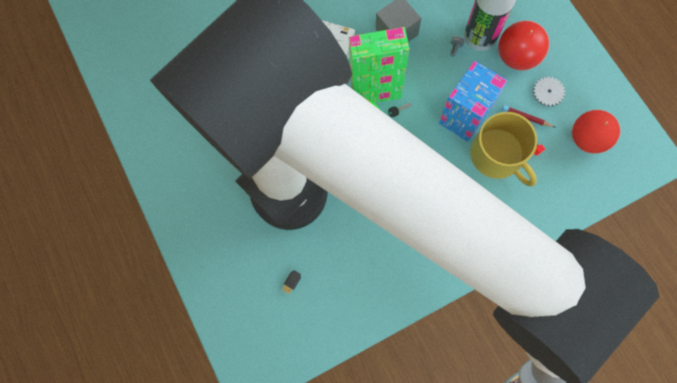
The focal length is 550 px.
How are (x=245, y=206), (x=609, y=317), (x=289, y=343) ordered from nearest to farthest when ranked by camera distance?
(x=609, y=317), (x=289, y=343), (x=245, y=206)

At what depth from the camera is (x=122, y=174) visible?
72.90 inches

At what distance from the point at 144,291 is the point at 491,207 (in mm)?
1546

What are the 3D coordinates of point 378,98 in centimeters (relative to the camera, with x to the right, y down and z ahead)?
(6.9, -16.2, 95.1)

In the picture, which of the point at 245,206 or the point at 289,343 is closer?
the point at 289,343

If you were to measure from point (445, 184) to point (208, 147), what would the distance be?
635 millimetres

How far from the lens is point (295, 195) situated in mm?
811

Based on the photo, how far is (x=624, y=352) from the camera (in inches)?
64.69

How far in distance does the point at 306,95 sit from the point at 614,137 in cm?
68.4

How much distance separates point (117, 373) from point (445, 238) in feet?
5.19

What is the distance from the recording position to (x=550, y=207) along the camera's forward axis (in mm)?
911

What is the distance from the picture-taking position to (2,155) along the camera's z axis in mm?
1889

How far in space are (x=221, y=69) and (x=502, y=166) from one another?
608 millimetres

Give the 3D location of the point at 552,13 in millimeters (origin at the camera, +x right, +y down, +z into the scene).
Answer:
(389, -324, 994)

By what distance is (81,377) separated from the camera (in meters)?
1.70

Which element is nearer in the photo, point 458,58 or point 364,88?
point 364,88

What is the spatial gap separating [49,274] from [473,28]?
61.05 inches

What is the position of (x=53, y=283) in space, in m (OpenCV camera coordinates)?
(-0.929, 0.300, 1.775)

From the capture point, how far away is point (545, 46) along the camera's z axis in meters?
0.91

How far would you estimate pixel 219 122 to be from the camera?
34.9cm

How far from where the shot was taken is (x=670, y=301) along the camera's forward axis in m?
1.67

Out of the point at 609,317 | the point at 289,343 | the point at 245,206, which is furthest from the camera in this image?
the point at 245,206
